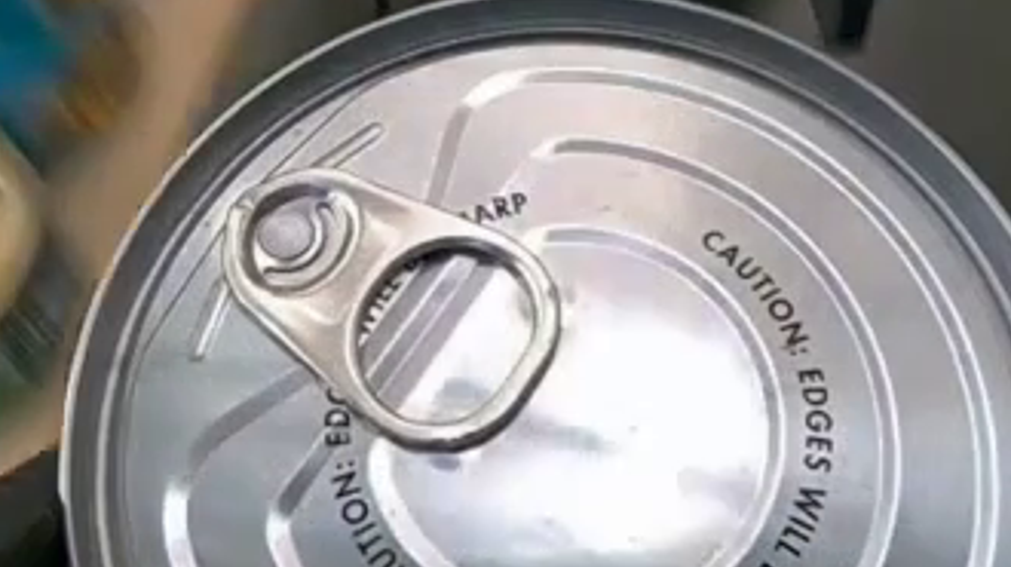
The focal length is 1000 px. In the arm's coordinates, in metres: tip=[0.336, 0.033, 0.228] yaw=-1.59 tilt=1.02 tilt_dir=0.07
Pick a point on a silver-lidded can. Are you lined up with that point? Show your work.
Silver-lidded can: at (580, 421)
Going straight down, the gripper lands at: (557, 450)
Offset right in the picture ≈ 0.003 m
Offset up in the picture ≈ -0.013 m (as if seen from straight overhead; perspective puts the point's pixel above the landing spot)
Picture right, in the arm's axes = (cos(yaw), sin(yaw)) = (cos(-1.59), sin(-1.59)) = (-0.019, -1.000)
Picture up, in the arm's axes = (-sin(yaw), cos(yaw)) = (1.000, -0.019)
Move = offset right × picture right + offset up × picture up = 0.003 × (-0.019, -1.000) + (-0.013) × (1.000, -0.019) = (-0.013, -0.003) m
Goal = tip + move = (0.336, 0.033) + (-0.013, -0.003) = (0.323, 0.030) m
Distance to move = √((-0.013)² + (-0.003)²) = 0.013 m
Lined up (within 0.02 m)? 0.013 < 0.02, so yes
